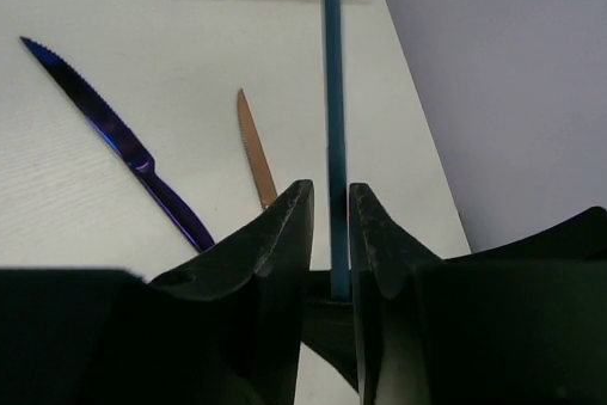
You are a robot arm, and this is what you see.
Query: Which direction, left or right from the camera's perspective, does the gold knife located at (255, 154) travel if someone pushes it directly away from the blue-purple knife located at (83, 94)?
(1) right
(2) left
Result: (1)
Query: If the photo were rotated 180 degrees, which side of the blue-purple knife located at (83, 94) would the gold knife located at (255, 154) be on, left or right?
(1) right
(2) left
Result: (2)
